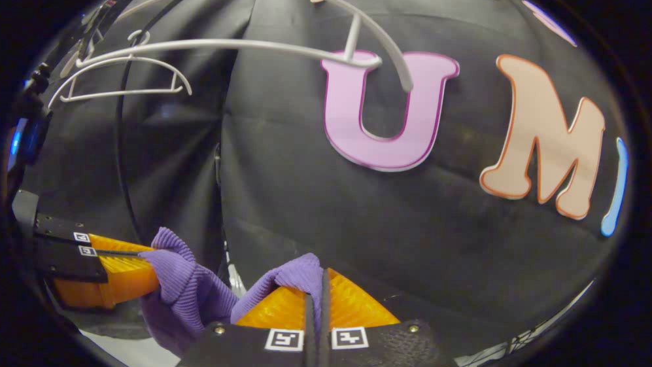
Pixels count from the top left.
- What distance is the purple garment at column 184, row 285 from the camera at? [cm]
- It's roughly 11.0 cm from the lens.
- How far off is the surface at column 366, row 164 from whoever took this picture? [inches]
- Roughly 17.3 in.
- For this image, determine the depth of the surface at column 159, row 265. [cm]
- It's roughly 10.9 cm from the lens.
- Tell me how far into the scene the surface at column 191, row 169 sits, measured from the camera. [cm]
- The depth is 59.1 cm.
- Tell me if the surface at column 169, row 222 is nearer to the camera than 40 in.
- Yes.
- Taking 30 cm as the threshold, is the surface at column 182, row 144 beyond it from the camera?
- Yes.
